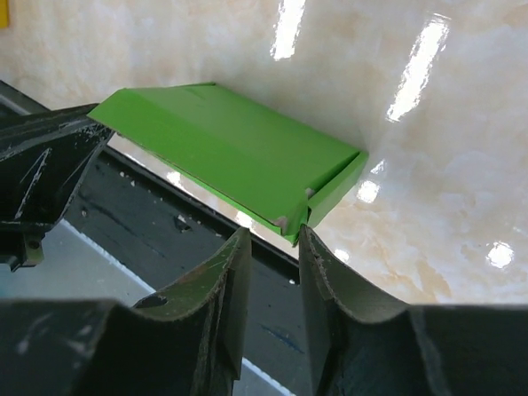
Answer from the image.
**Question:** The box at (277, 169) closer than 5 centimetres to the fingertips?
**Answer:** Yes.

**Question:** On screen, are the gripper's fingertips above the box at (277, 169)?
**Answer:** No.

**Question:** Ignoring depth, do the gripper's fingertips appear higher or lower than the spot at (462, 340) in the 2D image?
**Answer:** Higher.

